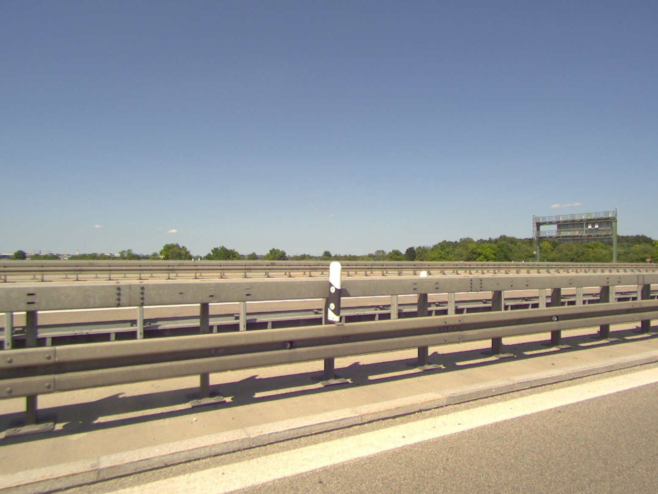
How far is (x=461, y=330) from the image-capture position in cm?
493

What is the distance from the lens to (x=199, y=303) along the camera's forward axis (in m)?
3.60

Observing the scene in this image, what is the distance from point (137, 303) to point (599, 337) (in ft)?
23.1

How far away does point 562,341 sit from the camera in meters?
6.49

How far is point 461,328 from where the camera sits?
16.2 feet

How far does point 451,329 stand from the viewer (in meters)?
4.87

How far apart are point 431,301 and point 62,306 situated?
21.2ft

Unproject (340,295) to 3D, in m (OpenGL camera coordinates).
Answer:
(0.11, -0.48, -4.27)

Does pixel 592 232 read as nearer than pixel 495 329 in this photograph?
No

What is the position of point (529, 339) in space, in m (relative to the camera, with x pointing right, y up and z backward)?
(3.12, -1.39, -6.63)

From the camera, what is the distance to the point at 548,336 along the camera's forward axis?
20.8 ft

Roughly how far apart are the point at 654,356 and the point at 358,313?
13.9 ft

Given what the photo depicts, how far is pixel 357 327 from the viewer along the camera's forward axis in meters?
9.35

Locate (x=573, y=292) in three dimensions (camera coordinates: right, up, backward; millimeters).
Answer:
(5589, -1008, -9818)

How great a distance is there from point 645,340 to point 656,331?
0.99 metres

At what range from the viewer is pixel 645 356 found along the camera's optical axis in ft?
19.6

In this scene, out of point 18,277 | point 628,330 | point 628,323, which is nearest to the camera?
point 628,330

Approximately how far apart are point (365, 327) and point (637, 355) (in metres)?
4.76

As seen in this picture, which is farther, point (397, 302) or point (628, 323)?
point (628, 323)

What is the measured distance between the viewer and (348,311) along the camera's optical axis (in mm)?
6700

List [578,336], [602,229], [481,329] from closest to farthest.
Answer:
[481,329], [578,336], [602,229]

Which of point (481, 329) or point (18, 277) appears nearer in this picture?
point (481, 329)

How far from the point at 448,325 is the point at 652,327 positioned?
565 cm
